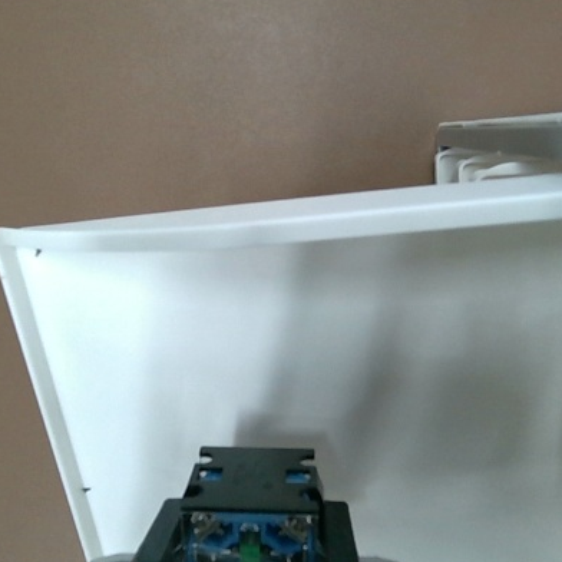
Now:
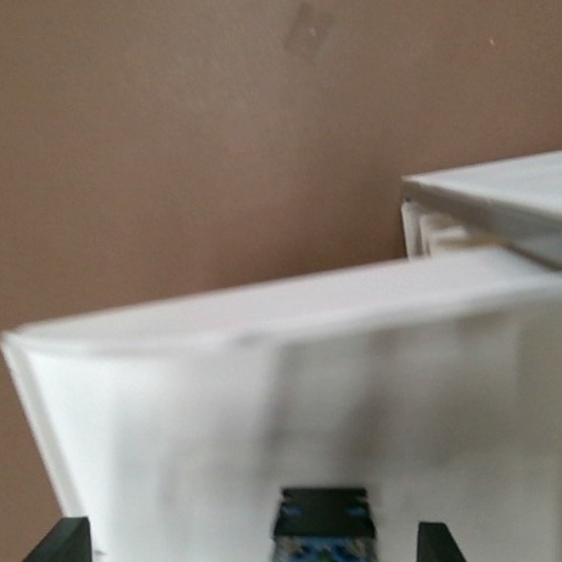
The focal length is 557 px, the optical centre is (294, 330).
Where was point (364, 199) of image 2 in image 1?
[396, 146]
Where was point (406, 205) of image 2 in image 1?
[442, 154]
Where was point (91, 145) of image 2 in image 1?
[106, 61]
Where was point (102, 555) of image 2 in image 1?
[87, 490]
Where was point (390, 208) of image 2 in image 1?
[421, 160]
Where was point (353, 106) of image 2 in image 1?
[393, 41]
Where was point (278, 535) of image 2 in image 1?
moved
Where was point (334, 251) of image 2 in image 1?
hidden
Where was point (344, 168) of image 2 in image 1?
[377, 109]
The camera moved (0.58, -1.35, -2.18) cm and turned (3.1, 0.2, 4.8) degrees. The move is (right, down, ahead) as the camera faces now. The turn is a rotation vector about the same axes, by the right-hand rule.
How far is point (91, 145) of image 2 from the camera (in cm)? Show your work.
Match in image 1: (106, 61)
Lens distortion: small
With the camera's turn undone = (106, 61) rotated by (-3.1, -0.2, -4.8) degrees = (88, 113)
Shift in y = 113 − 145 = -32 px
Pixels from centre = 113 − 330 = -217 px
Depth = (focal length × move down − pixels from centre × move ahead) / shift = (557 × (-1.35) − (-217) × (-2.18)) / (-32) = (-751.95 − 473.06) / (-32) = -1225.01 / (-32) = 38.3 cm
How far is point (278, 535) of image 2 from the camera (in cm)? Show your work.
Match in image 1: it moved, so can't triangulate
Depth by eye ≈ 22.8 cm
